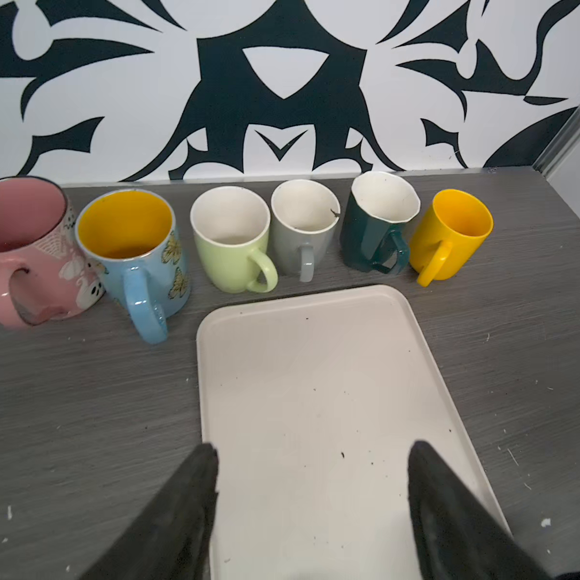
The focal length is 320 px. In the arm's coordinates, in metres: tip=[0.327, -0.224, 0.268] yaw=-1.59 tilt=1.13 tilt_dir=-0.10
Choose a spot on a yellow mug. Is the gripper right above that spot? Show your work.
Yellow mug: at (467, 216)
Spot straight below the gripper: (261, 521)
Offset right in the picture ≈ 0.251 m
Offset up in the picture ≈ 0.317 m
Picture right, in the arm's axes = (cos(yaw), sin(yaw)) = (cos(-1.59), sin(-1.59)) = (-0.019, -1.000)
Picture up, in the arm's axes = (-sin(yaw), cos(yaw)) = (1.000, -0.019)
Move = offset right * picture right + offset up * picture up = 0.251 * (-0.019, -1.000) + 0.317 * (1.000, -0.019) = (0.312, -0.257) m
Target = tip + move = (0.327, -0.224) + (0.312, -0.257) = (0.639, -0.481) m
Length of the move = sqrt(0.312^2 + (-0.257)^2) = 0.404 m
Lined up (within 0.02 m)? 0.404 >= 0.02, so no
